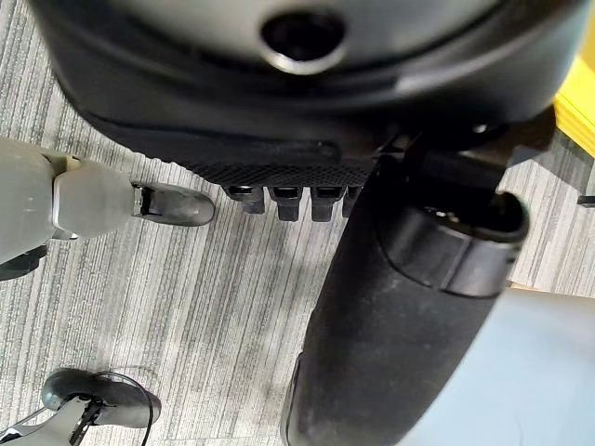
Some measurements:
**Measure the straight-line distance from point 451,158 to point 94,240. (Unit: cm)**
60.2

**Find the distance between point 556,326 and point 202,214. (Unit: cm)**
52.2

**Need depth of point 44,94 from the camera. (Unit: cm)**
44.6

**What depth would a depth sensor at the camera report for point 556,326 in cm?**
26.1

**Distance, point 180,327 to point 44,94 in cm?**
45.9

